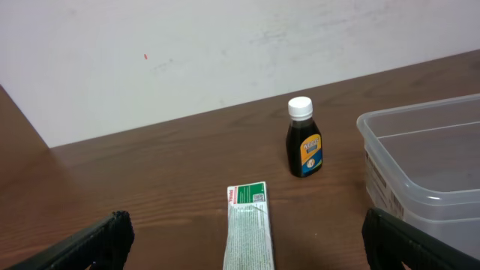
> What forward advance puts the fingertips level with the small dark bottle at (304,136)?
213 mm
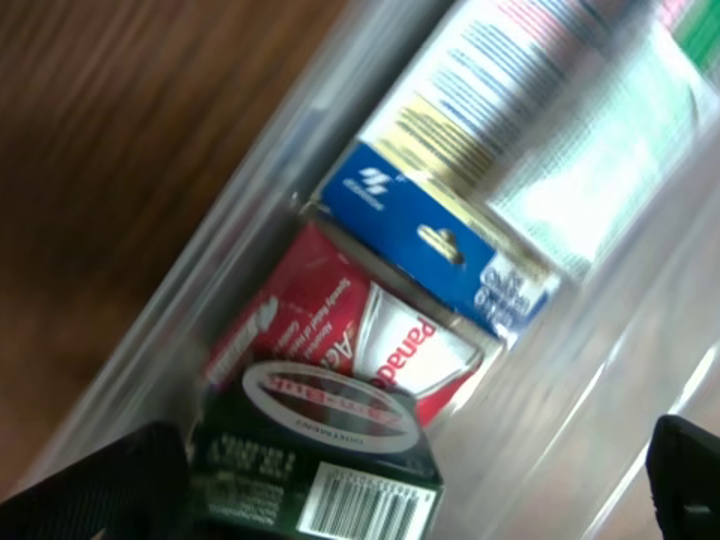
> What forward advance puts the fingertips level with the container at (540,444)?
105 mm
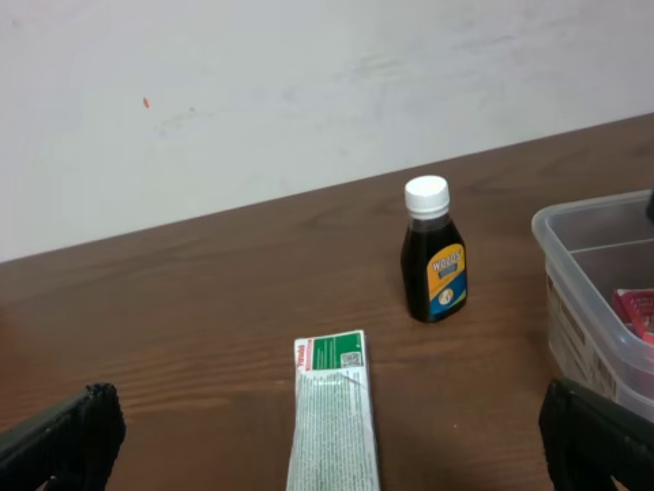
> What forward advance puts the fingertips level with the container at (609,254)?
179 mm
